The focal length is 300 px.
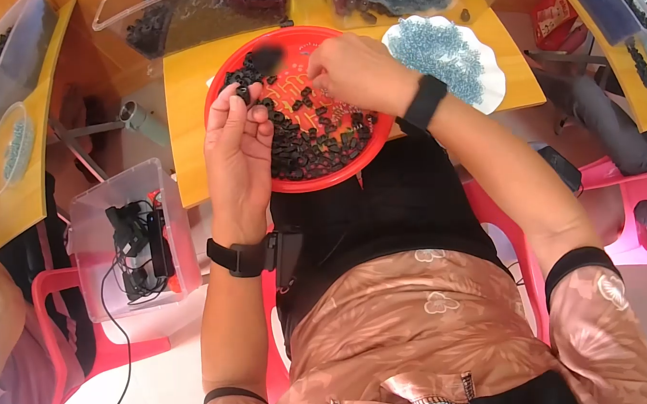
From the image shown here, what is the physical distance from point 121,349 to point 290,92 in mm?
749

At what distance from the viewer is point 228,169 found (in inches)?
10.16

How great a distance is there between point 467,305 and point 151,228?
0.667 metres

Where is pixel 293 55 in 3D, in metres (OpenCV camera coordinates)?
(-0.045, -0.210, 0.389)

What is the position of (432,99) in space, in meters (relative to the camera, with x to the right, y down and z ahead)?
(0.092, -0.089, 0.233)

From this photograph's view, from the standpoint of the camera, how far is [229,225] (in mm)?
277

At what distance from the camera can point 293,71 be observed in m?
0.389

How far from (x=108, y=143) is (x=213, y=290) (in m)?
1.014

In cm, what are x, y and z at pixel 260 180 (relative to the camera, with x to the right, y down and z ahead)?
(-6.2, -2.1, 29.0)

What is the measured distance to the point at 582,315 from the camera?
0.494 ft

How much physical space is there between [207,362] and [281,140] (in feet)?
0.926

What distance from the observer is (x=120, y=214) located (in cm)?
61.6

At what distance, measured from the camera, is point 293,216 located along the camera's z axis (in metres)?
0.476

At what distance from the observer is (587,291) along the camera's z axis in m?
0.155

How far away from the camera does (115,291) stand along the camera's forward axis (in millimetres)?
601

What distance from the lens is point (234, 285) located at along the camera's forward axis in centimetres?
29.7
